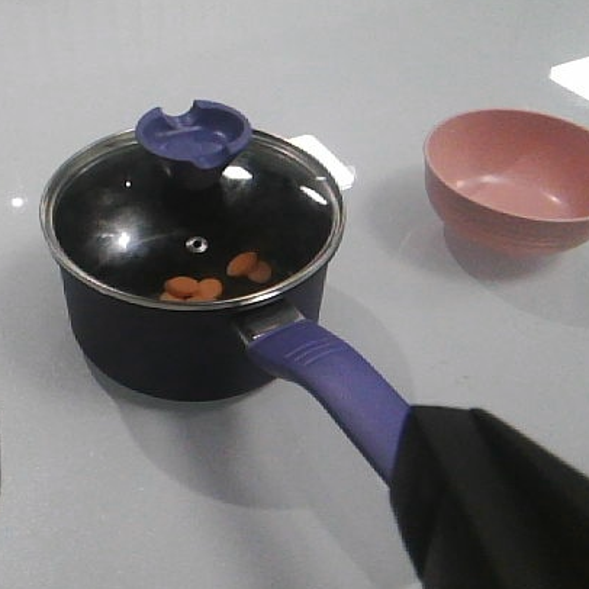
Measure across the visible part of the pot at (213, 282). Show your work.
Physical span ~ 17.1 cm
Opposite edges: (193, 400), (286, 141)
Apparent span = sqrt((286 - 193)**2 + (400 - 141)**2) = 275 px
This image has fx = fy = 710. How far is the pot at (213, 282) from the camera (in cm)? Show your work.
Depth = focal length * physical span / apparent span = 710 * 17.1 / 275 = 44.1 cm
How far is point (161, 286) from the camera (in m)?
0.405
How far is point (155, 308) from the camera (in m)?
0.353
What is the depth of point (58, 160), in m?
0.602
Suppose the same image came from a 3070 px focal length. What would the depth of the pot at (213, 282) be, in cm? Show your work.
Depth = focal length * physical span / apparent span = 3070 * 17.1 / 275 = 190.9 cm
